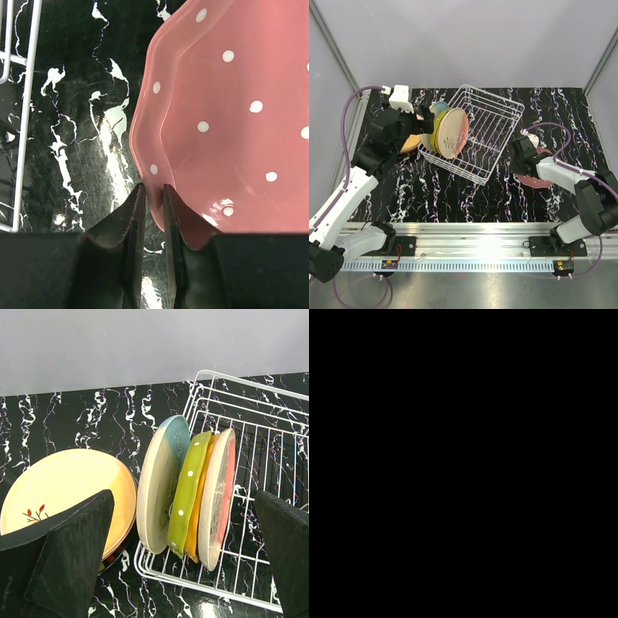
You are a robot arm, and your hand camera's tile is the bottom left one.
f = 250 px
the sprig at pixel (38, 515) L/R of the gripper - Left
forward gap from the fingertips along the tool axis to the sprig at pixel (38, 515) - 0.11 m
